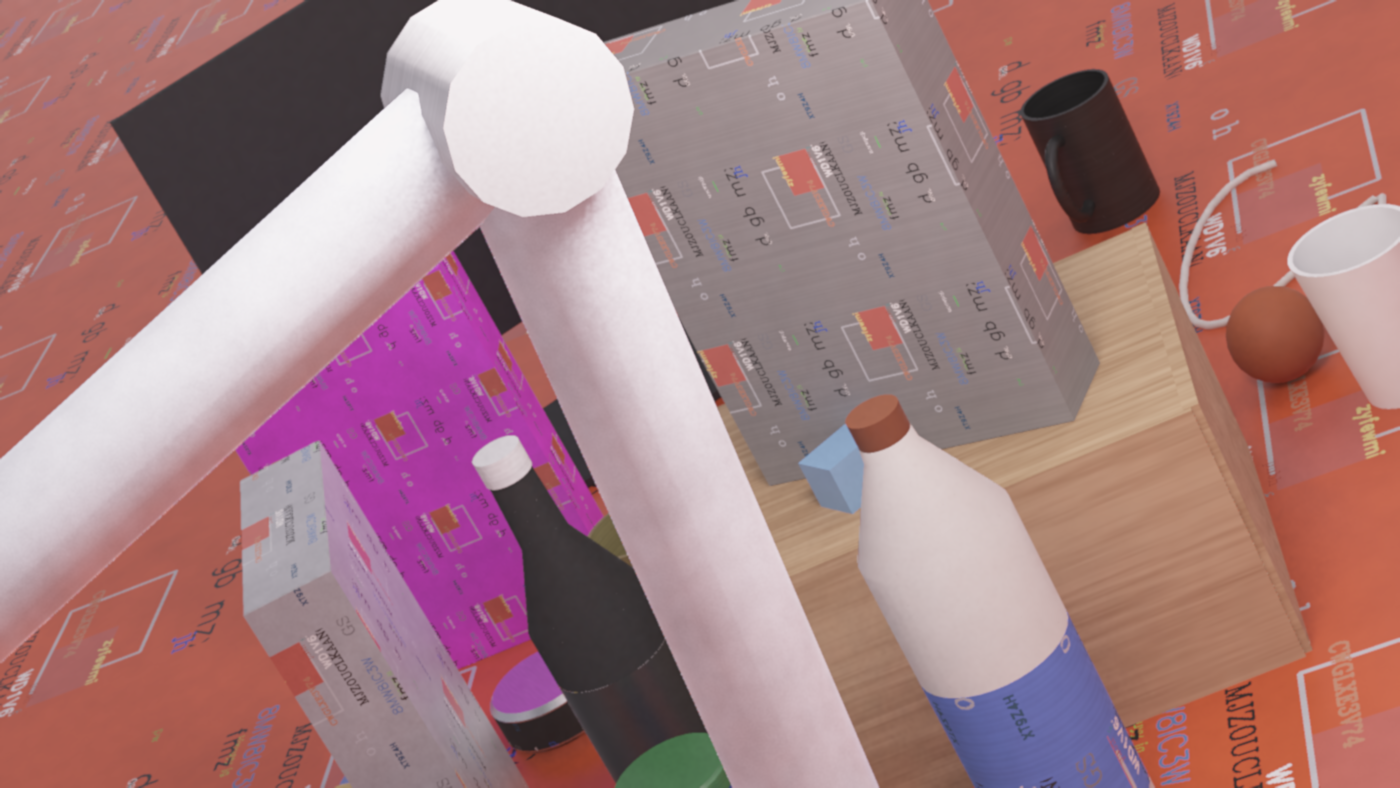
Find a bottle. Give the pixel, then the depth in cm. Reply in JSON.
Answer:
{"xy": [589, 620], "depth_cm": 183.4}

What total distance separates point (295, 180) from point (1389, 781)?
3.453 ft

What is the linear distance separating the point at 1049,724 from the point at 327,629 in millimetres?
431

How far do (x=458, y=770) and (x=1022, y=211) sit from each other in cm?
47.2

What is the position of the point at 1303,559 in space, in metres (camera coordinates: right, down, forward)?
(0.368, 0.101, 1.907)

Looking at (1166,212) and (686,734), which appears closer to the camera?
(686,734)

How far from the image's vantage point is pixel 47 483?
131.7cm

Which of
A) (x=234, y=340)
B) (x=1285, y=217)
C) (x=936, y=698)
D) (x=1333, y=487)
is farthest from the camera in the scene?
(x=1285, y=217)

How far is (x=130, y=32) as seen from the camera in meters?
4.480

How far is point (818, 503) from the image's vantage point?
185.9cm

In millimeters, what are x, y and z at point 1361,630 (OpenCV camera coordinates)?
(384, 137, 1815)

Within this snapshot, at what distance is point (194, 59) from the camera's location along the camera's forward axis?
4181 millimetres

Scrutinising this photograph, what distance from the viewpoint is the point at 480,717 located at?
6.686 feet

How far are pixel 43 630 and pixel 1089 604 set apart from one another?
4.024 ft

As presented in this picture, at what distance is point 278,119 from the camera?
237.8cm

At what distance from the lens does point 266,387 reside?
4.358 ft

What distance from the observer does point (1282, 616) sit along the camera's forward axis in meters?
1.807

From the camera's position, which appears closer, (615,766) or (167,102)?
(615,766)
